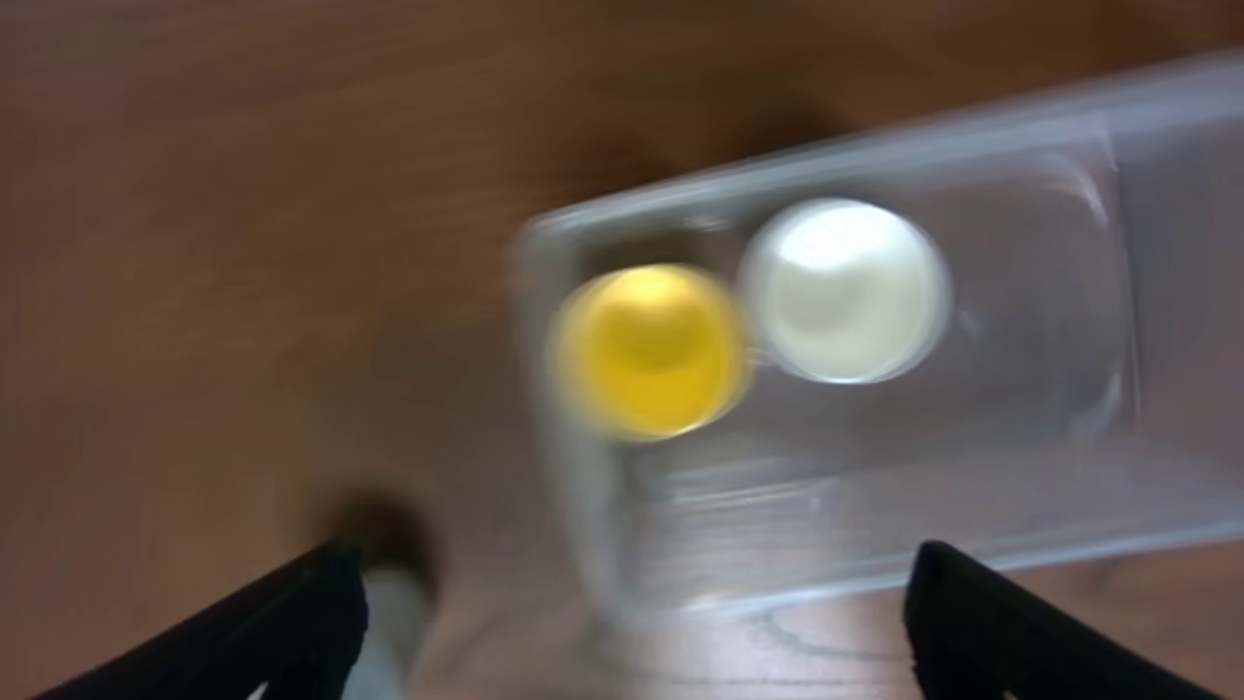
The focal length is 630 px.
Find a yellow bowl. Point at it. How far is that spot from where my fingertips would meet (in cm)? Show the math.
Where the fingertips would meet: pixel (619, 575), depth ≈ 9.5 cm
Yellow bowl: pixel (650, 352), depth ≈ 28.3 cm
Ahead = object depth - fingertip depth = 28.3 - 9.5 = 18.8 cm
Right of the fingertips ≈ 1.2 cm
Down from the fingertips ≈ -3.3 cm
Straight-line distance = √(ahead² + right² + down²) = √(18.8² + 1.2² + (-3.3)²) = 19.1 cm
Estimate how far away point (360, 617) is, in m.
0.10
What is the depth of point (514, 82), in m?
0.35
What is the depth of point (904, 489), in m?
0.37
